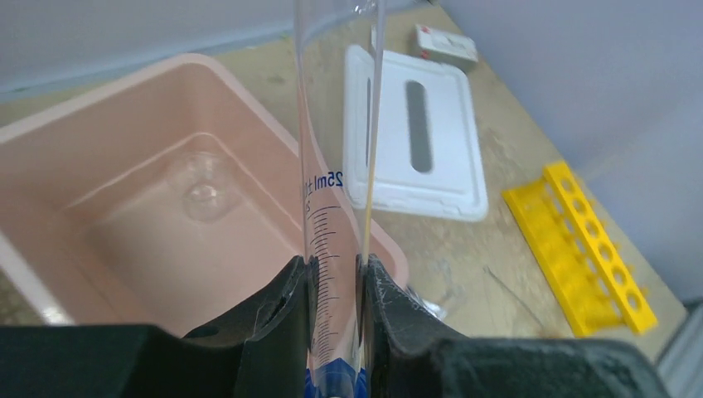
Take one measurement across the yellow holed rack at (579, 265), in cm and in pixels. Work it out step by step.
True size ≈ 9.6 cm
Opposite edges: (546, 276), (610, 240)
Size in the image = √((610 - 546)² + (276 - 240)²) = 73 px
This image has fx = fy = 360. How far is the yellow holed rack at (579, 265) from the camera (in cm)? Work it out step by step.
Depth = focal length × true size / size in the image = 360 × 9.6 / 73 = 47.3 cm
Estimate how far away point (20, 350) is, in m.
0.032
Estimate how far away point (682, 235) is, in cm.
55.6
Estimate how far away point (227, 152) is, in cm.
40.9
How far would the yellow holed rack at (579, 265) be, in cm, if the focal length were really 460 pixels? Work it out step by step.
Depth = focal length × true size / size in the image = 460 × 9.6 / 73 = 60.5 cm
